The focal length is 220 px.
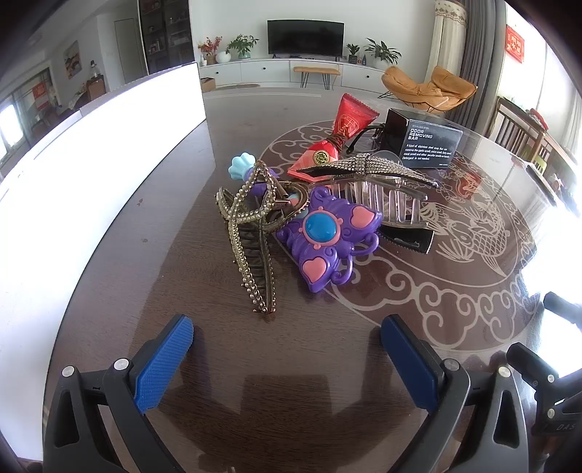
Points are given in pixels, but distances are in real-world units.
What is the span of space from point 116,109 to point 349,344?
0.870 ft

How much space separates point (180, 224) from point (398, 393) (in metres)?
0.194

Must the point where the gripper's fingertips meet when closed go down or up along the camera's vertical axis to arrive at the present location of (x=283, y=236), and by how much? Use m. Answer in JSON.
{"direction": "up", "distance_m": 0.045}

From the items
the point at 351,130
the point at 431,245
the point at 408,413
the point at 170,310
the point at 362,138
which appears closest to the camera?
the point at 408,413

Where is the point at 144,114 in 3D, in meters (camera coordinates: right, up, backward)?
(-0.151, 0.149, -0.173)

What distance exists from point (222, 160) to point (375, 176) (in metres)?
0.168

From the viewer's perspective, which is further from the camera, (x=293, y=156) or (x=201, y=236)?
(x=293, y=156)

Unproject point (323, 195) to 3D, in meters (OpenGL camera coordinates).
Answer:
(0.025, 0.036, -0.138)

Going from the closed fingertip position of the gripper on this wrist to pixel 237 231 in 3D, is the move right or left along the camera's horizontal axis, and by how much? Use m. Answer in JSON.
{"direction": "left", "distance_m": 0.027}

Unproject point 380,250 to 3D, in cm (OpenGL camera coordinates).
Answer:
(6.9, 0.1, -15.1)

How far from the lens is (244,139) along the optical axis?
0.832ft

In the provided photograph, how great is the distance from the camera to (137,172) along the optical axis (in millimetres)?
194

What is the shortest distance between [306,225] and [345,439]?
123mm

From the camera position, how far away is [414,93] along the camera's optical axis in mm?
1259

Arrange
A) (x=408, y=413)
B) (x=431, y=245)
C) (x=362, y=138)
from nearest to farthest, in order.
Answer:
1. (x=408, y=413)
2. (x=431, y=245)
3. (x=362, y=138)

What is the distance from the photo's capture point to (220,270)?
143mm

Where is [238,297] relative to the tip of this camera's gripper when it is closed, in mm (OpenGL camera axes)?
(-28, 8, -1)

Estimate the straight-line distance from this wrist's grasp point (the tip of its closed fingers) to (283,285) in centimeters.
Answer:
1.6

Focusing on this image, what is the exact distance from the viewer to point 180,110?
238 millimetres

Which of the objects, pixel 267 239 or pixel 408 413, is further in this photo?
pixel 267 239

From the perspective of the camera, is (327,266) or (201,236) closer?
(327,266)

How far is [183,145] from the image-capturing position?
0.255 meters

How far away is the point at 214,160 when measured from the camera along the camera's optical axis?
0.735ft

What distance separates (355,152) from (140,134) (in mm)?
242

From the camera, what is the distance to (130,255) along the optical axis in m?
0.150

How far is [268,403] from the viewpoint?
0.316 ft

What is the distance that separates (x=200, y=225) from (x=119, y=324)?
0.098 meters
